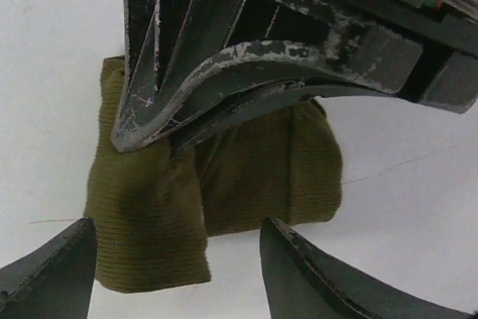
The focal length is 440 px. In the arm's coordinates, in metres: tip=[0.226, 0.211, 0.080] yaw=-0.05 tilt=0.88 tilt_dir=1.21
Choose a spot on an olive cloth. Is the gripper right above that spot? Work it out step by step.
Olive cloth: pixel (167, 200)
Where the gripper would land: (158, 217)
Error right in the image ≈ 0.005 m
Error up in the image ≈ 0.006 m
Image right, in the arm's axes = (cos(yaw), sin(yaw)) = (cos(-0.05), sin(-0.05)) = (0.999, -0.050)
Image up, in the arm's axes = (-sin(yaw), cos(yaw)) = (0.050, 0.999)
Move = error right × image right + error up × image up = 0.005 × (0.999, -0.050) + 0.006 × (0.050, 0.999) = (0.005, 0.006) m
Goal = tip + move = (0.226, 0.211) + (0.005, 0.006) = (0.231, 0.217) m
Distance to move = √(0.005² + 0.006²) = 0.008 m
Lined up (within 0.02 m)? 0.008 < 0.02, so yes
